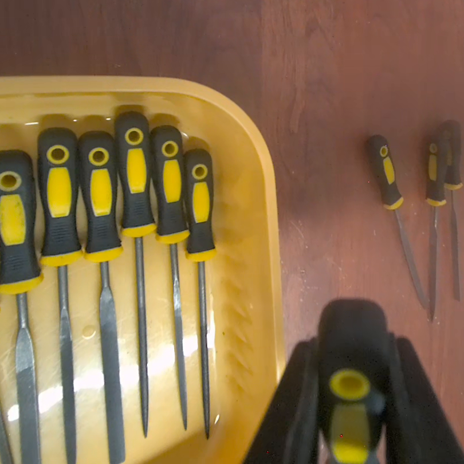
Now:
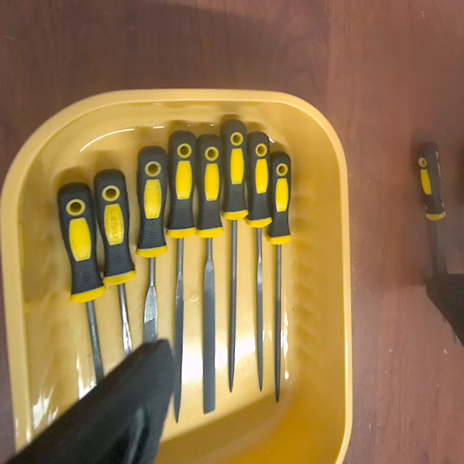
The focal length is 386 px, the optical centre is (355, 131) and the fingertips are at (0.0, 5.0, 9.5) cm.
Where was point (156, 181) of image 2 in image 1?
[14, 196]
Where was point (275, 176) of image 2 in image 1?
[190, 180]
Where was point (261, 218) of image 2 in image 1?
[175, 232]
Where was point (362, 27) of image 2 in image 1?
out of view
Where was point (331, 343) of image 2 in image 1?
[262, 371]
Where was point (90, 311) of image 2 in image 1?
out of view
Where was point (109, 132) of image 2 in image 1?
out of view
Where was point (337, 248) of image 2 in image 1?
[265, 264]
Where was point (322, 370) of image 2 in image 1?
[254, 401]
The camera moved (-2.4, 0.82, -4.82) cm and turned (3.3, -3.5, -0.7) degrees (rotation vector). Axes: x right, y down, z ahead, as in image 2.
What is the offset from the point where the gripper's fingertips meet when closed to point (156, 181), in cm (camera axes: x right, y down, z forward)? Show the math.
In image 1: (14, 196)
Lens distortion: small
Without the rotation = (14, 196) rotated by (-3.3, 3.5, 0.7) degrees = (50, 211)
Disparity in x = 50 - 156 = -106 px
Pixels from centre = 50 - 355 = -305 px
Depth = (focal length * move right - pixels from centre * move ahead) / disparity = (386 * (-2.4) - (-305) * (-4.82)) / (-106) = (-926.4 - 1470.1) / (-106) = -2396.5 / (-106) = 22.6 cm
Right of the camera ≈ -11.7 cm
Down from the camera ≈ 2.7 cm
From the fingertips = (right, down, depth) - fingertips = (-11.7, 2.7, 22.6) - (0.0, 5.0, 9.5) = (-11.7, -2.3, 13.1) cm
Between the fingers? no
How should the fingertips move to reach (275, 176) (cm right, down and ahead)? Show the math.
In image 1: (190, 180)
Lens distortion: small
Without the rotation = (190, 180) rotated by (-3.3, 3.5, 0.7) degrees = (215, 199)
Disparity in x = 215 - 275 = -60 px
Pixels from centre = 215 - 355 = -140 px
Depth = (focal length * move right - pixels from centre * move ahead) / disparity = (386 * (-2.4) - (-140) * (-4.82)) / (-60) = (-926.4 - 674.8) / (-60) = -1601.2 / (-60) = 26.7 cm
Right of the camera ≈ -5.6 cm
Down from the camera ≈ 2.9 cm
From the fingertips = (right, down, depth) - fingertips = (-5.6, 2.9, 26.7) - (0.0, 5.0, 9.5) = (-5.6, -2.1, 17.2) cm
Between the fingers? no
